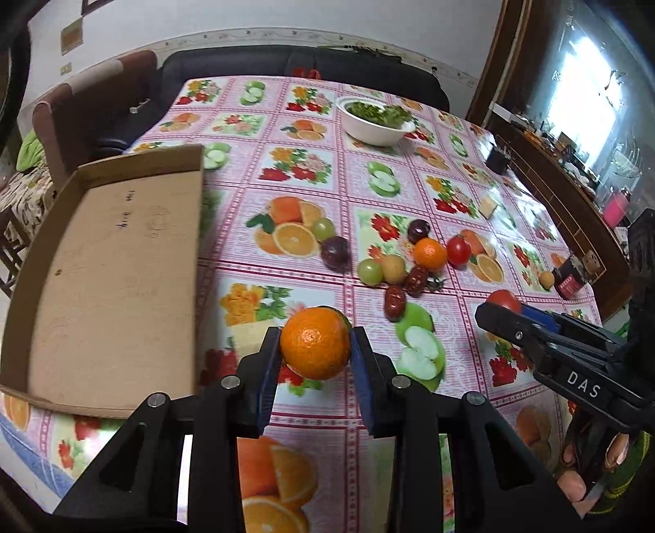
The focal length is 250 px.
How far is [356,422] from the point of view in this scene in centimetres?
15.0

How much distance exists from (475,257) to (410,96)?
145.0 cm

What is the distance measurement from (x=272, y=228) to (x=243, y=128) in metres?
0.253

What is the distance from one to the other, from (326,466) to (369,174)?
0.350 meters

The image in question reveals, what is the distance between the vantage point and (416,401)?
0.069m

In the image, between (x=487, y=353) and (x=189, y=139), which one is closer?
(x=487, y=353)

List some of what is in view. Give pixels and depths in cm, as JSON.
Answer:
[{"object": "shallow cardboard tray", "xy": [111, 279], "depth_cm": 17.6}, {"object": "orange mandarin", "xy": [315, 343], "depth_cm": 10.1}]

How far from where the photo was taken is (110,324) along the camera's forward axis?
154 millimetres

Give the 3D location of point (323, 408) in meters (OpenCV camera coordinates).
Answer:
(0.005, 0.096, 0.155)

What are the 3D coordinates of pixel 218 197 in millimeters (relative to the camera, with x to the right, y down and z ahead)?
(-112, -83, 270)

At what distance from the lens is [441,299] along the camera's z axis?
229 millimetres

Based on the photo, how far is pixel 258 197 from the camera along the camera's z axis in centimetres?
27.8

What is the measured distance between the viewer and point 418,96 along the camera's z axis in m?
1.208

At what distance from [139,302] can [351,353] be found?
0.175 m

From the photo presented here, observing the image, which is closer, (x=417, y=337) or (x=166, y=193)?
(x=417, y=337)

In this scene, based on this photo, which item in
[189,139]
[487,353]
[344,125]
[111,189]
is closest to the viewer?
[487,353]

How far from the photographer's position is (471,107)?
1.218 meters

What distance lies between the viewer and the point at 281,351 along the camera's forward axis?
0.359ft
